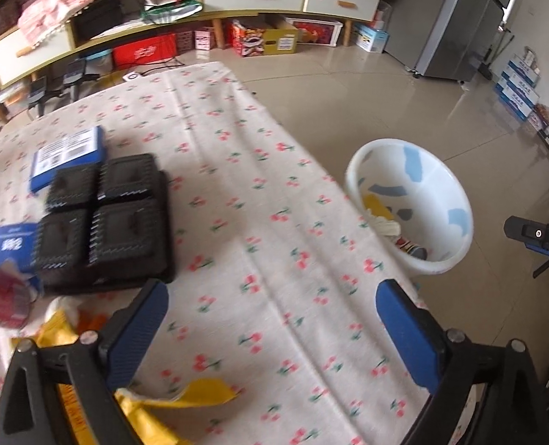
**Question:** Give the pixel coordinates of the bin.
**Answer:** (443,181)

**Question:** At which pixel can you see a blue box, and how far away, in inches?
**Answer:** (70,152), 7.6 in

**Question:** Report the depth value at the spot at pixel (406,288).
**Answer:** roughly 8.1 in

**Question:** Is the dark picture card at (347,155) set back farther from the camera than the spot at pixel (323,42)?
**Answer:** I can't spot any dark picture card.

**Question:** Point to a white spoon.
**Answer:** I can't spot any white spoon.

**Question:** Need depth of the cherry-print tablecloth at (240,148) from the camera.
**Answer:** roughly 10.0 in

